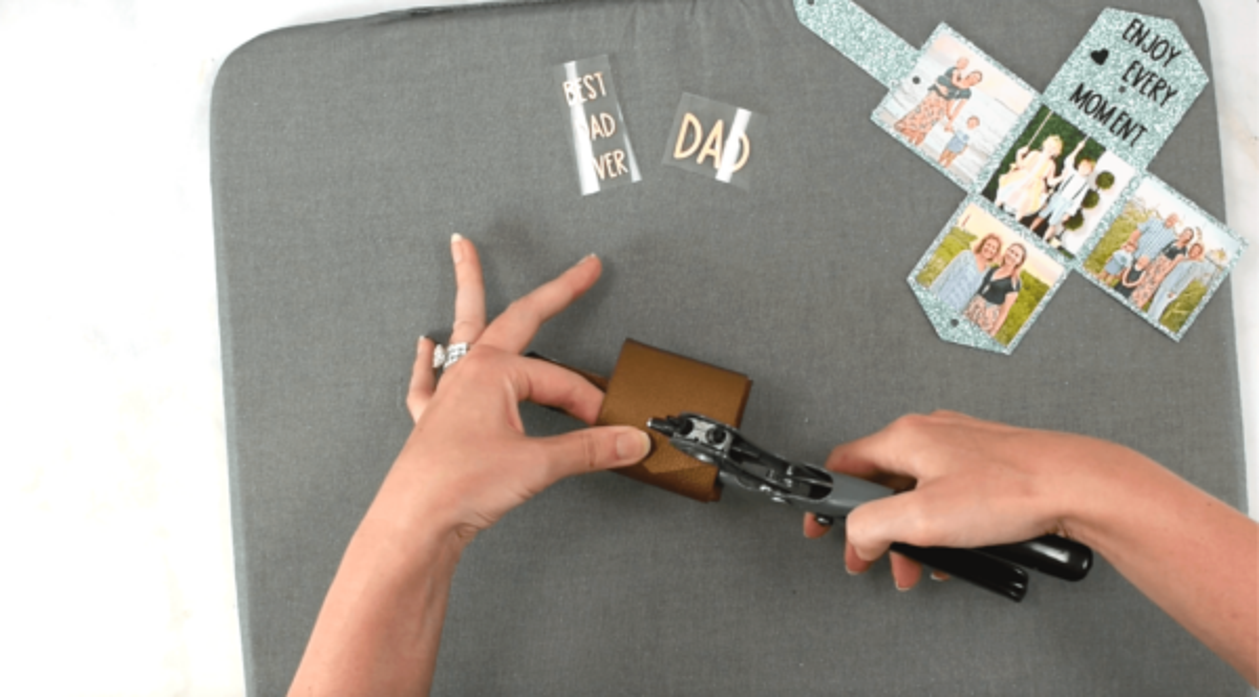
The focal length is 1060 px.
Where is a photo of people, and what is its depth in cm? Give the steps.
Location: (955, 106)
Endpoints: (888, 131), (1018, 80)
Span in pixels = √((1018 - 888)² + (131 - 80)²) = 140 px
Physical span ≈ 8.2 cm
Distance from the camera = focal length · physical span / span in pixels = 1060 · 8.2 / 140 = 62.1 cm
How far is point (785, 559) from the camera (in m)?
0.588
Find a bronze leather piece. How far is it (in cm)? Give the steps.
Location: (672, 397)
Endpoints: (645, 345), (703, 500)
Span in pixels = √((703 - 645)² + (500 - 345)²) = 165 px
Physical span ≈ 8.5 cm
Distance from the camera = focal length · physical span / span in pixels = 1060 · 8.5 / 165 = 54.6 cm
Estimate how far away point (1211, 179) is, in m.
0.616
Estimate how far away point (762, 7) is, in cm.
62.5
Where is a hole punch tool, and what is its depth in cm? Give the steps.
Location: (852, 494)
Endpoints: (651, 427), (1079, 578)
Span in pixels = √((1079 - 651)² + (578 - 427)²) = 454 px
Physical span ≈ 21.0 cm
Distance from the camera = focal length · physical span / span in pixels = 1060 · 21.0 / 454 = 49.0 cm
